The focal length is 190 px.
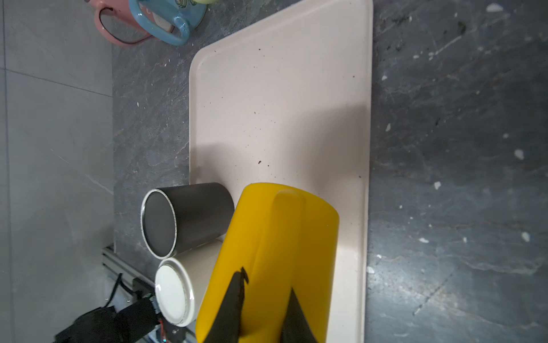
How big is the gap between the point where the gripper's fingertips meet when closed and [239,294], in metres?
0.029

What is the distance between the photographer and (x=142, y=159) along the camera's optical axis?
0.448 metres

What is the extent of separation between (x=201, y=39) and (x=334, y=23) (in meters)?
0.226

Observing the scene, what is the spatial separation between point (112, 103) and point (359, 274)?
2.203 feet

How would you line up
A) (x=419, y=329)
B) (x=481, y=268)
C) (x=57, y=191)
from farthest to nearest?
(x=57, y=191) > (x=419, y=329) > (x=481, y=268)

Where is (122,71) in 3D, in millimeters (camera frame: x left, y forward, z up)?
(357, 494, 241)

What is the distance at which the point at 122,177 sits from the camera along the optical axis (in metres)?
0.510

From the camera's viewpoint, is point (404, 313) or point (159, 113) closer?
point (404, 313)

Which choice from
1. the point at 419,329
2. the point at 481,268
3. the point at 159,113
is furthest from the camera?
the point at 159,113

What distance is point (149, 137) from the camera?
0.430 metres

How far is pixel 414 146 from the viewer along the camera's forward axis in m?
0.174

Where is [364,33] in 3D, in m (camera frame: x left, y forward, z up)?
(-0.102, 0.190, 0.128)

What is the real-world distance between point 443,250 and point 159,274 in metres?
0.316

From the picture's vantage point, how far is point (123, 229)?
1.676 ft

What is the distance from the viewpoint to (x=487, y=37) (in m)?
0.149

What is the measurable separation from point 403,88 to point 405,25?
0.174 feet

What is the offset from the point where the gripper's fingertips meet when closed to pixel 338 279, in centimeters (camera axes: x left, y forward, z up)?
(-8.5, 11.5, -6.0)

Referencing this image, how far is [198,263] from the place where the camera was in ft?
0.838

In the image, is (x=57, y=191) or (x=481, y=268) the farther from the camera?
(x=57, y=191)

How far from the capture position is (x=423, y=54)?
0.170 meters

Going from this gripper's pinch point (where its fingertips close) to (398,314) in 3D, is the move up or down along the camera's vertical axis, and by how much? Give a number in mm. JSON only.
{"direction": "down", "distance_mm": 78}

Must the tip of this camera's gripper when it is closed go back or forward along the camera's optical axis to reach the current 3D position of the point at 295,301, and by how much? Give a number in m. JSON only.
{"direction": "back", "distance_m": 0.029}

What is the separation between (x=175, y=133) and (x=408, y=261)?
389 mm

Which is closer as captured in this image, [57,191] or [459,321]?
[459,321]

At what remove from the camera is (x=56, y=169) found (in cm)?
50.7

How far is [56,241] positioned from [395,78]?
0.790 metres

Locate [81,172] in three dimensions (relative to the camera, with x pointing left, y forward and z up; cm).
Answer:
(51.4, 54.8, -0.1)
